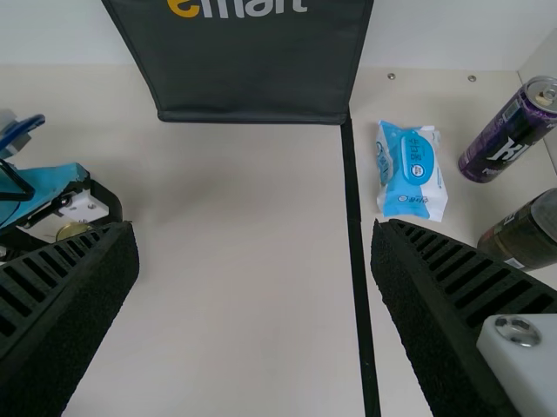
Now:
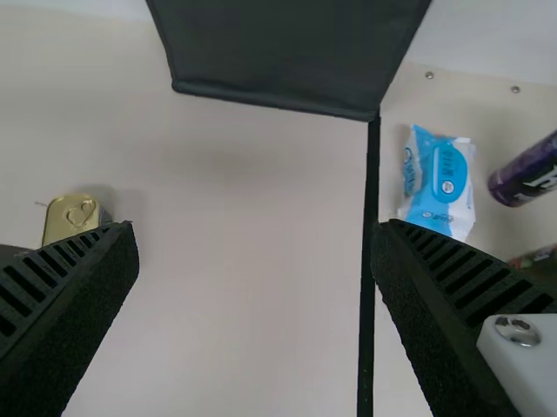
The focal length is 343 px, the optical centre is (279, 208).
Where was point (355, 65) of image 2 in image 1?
[318, 75]
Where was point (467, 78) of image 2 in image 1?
[426, 74]
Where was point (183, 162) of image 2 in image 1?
[175, 182]
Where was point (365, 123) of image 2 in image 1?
[338, 126]
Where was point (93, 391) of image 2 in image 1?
[115, 400]
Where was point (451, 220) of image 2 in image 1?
[426, 200]
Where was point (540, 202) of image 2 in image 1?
[506, 174]
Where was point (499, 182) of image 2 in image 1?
[467, 161]
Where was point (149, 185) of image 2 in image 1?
[146, 207]
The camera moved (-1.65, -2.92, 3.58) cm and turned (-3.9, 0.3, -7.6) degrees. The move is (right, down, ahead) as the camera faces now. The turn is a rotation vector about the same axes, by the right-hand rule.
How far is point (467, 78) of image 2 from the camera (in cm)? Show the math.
In image 1: (426, 74)
Lens distortion: small
Corrected for the turn = (426, 74) rotated by (3.9, -0.3, 7.6) degrees = (446, 68)
Parallax in x = 446 − 467 = -21 px
Pixels from centre = 446 − 279 = 167 px
Depth = (focal length × move right − pixels from centre × move ahead) ÷ parallax = (343 × (-1.65) − 167 × 3.58) ÷ (-21) = (-565.95 − 597.86) ÷ (-21) = -1163.81 ÷ (-21) = 55.4 cm
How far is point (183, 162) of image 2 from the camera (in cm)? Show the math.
In image 1: (175, 182)
Lens distortion: small
Corrected for the turn = (175, 182) rotated by (3.9, -0.3, 7.6) degrees = (178, 145)
Parallax in y = 145 − 162 = -17 px
Pixels from centre = 145 − 208 = -63 px
Depth = (focal length × move down − pixels from centre × move ahead) ÷ parallax = (343 × (-2.92) − (-63) × 3.58) ÷ (-17) = (-1001.56 − (-225.54)) ÷ (-17) = -776.02 ÷ (-17) = 45.6 cm
